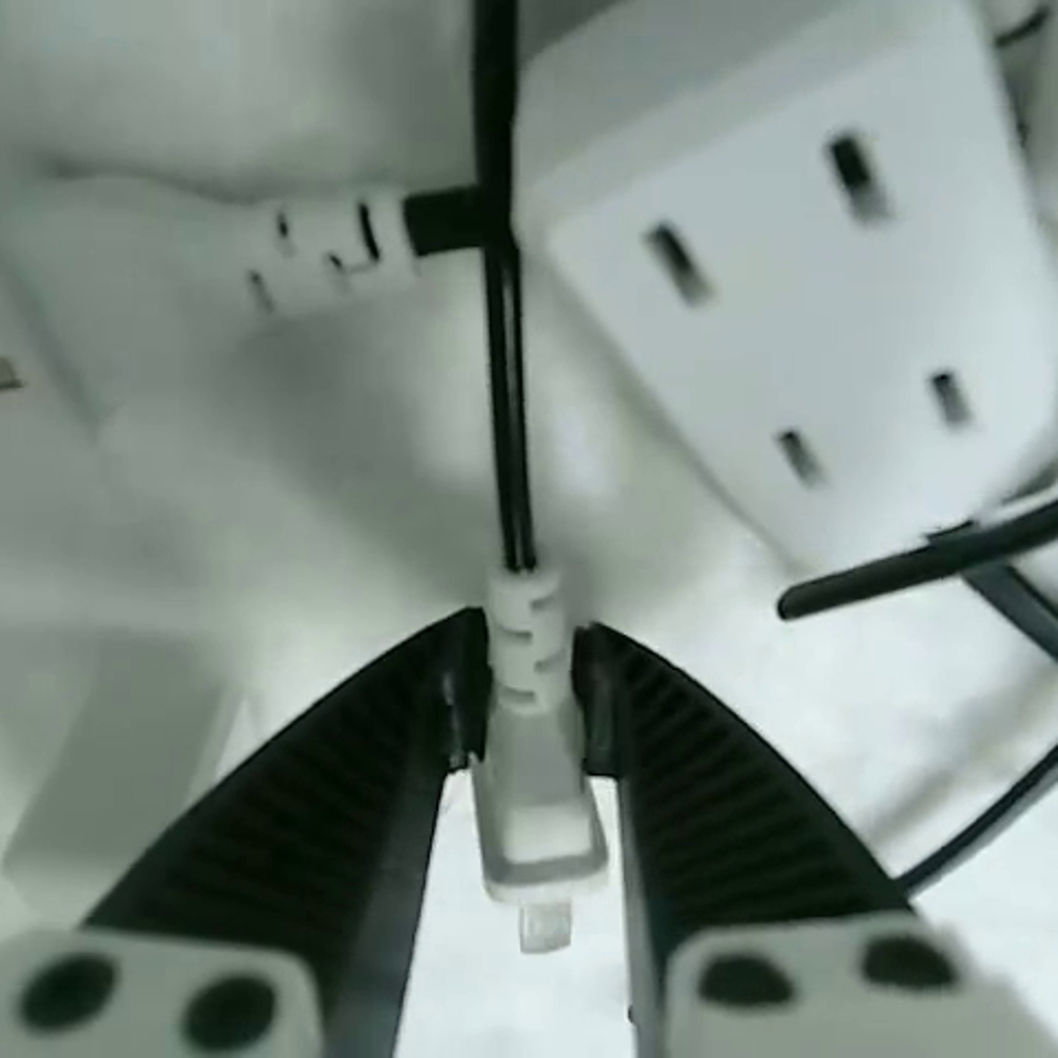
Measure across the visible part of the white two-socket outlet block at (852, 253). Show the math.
True span ≈ 2.9 cm
Edge pixels: (591, 316), (1031, 210)
Apparent span = sqrt((1031 - 591)^2 + (316 - 210)^2) = 453 px
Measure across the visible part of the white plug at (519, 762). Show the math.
True span ≈ 1.3 cm
Edge pixels: (475, 768), (582, 754)
Apparent span = sqrt((582 - 475)^2 + (768 - 754)^2) = 108 px
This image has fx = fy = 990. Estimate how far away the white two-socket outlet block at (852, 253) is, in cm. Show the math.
Depth = focal length * true span / apparent span = 990 * 2.9 / 453 = 6.3 cm
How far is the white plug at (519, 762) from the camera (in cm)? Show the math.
Depth = focal length * true span / apparent span = 990 * 1.3 / 108 = 11.9 cm
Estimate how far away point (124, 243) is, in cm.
9.2
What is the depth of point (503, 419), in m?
0.100
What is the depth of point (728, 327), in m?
0.070
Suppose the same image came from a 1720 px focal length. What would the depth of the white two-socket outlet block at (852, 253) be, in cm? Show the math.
Depth = focal length * true span / apparent span = 1720 * 2.9 / 453 = 11.0 cm
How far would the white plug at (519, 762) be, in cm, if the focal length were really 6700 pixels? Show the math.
Depth = focal length * true span / apparent span = 6700 * 1.3 / 108 = 80.6 cm
